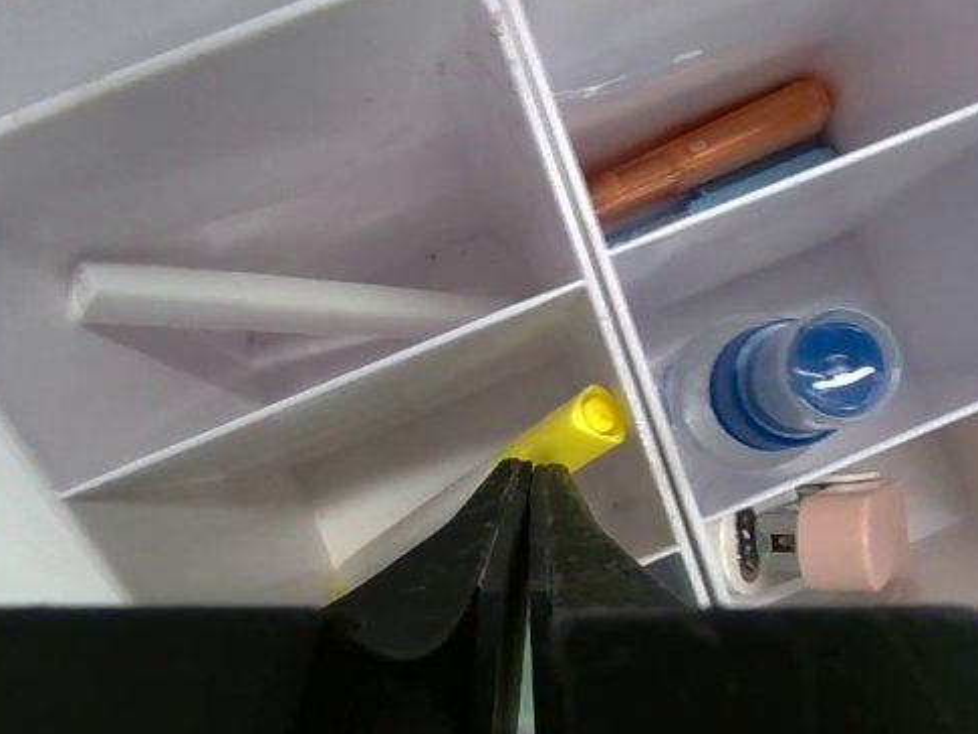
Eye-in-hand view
Question: Where does the white six-compartment organizer at pixel (390, 132) sit laterally compared with the fingertips, in centimeters? No need to be exact.
Answer: 3 left

Question: How far should the end effector advance along its axis to be level with the white six-compartment organizer at pixel (390, 132), in centimeters? No need to be exact. Leave out the unit.
Answer: 5

